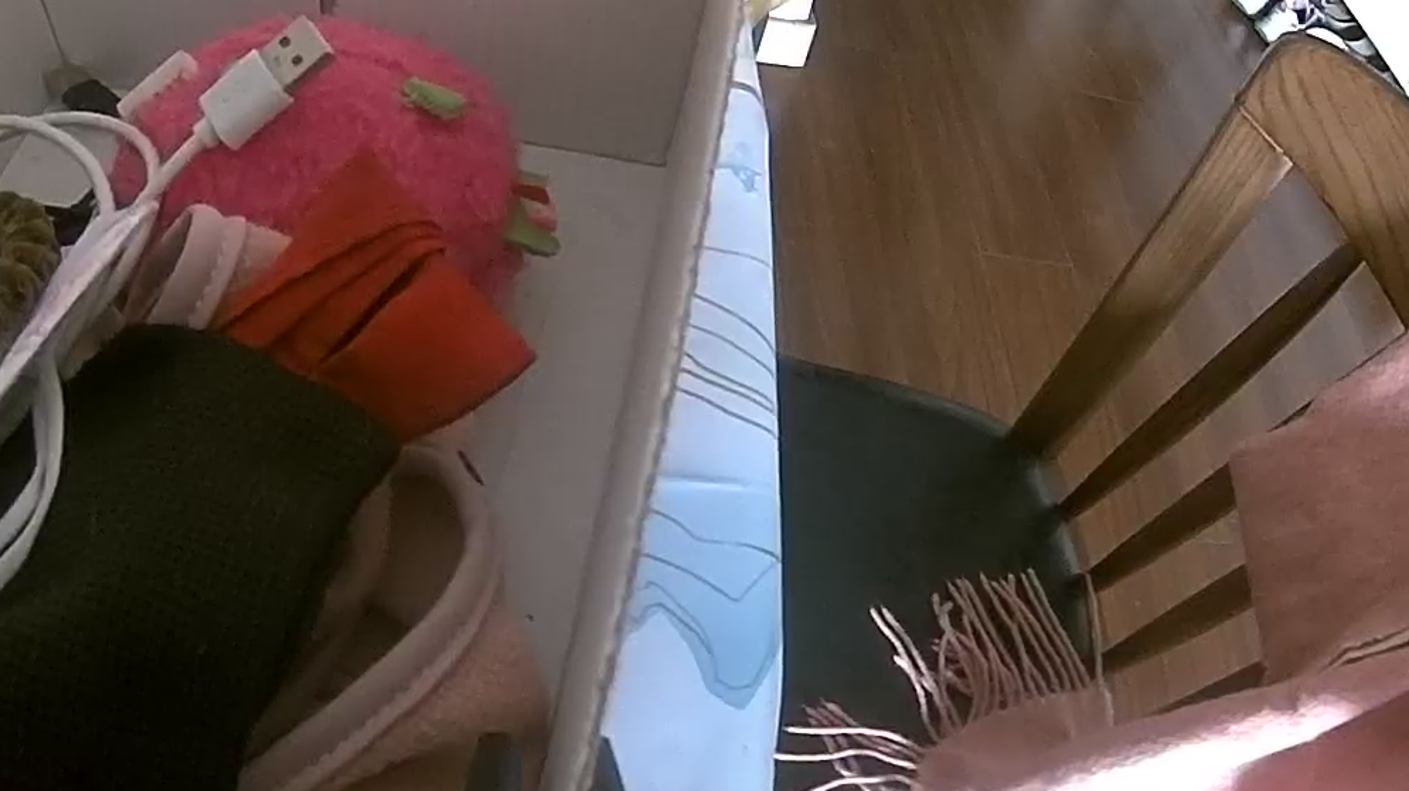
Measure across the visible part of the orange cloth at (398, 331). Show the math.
Real size ≈ 4.7 cm
Edges: (291, 240), (481, 402)
Size in pixels = √((481 − 291)² + (402 − 240)²) = 250 px
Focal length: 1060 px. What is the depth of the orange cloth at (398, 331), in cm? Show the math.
Distance from the camera = focal length × real size ÷ size in pixels = 1060 × 4.7 ÷ 250 = 19.9 cm
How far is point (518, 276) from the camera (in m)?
0.276
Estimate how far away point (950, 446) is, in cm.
60.0
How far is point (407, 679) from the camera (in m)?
0.173
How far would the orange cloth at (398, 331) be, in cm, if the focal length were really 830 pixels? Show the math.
Distance from the camera = focal length × real size ÷ size in pixels = 830 × 4.7 ÷ 250 = 15.6 cm
